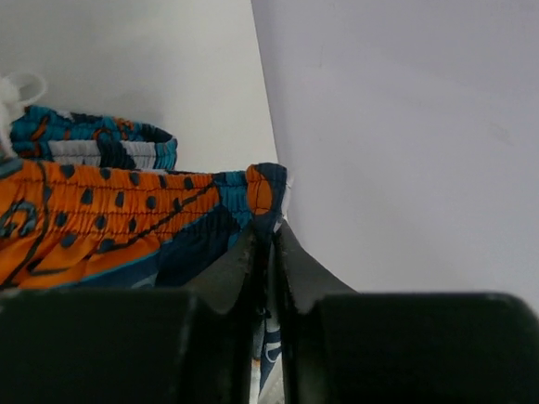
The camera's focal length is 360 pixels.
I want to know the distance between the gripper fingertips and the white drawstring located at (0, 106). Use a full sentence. The Euclidean distance from the gripper fingertips to the white drawstring located at (0, 106) is 4.7 inches.
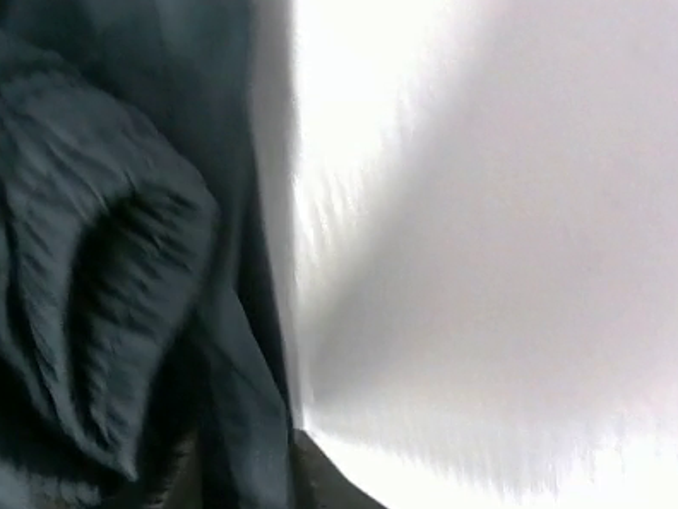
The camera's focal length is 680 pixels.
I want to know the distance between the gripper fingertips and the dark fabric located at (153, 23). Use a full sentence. The Euclidean distance from the gripper fingertips to the dark fabric located at (153, 23) is 3.3 inches.
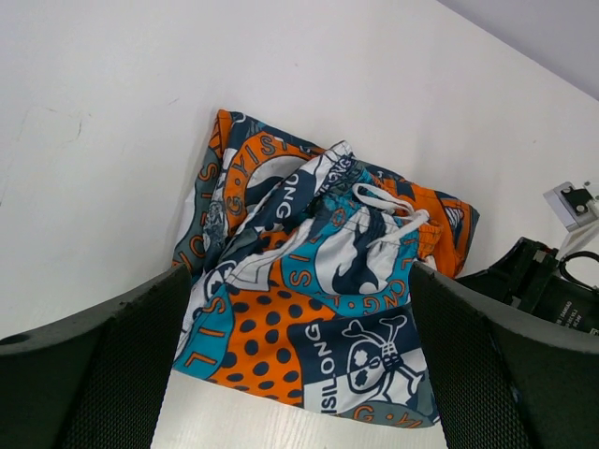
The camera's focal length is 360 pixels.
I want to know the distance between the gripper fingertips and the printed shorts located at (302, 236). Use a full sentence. The Euclidean distance from the gripper fingertips to the printed shorts located at (302, 236) is 7.3 inches.
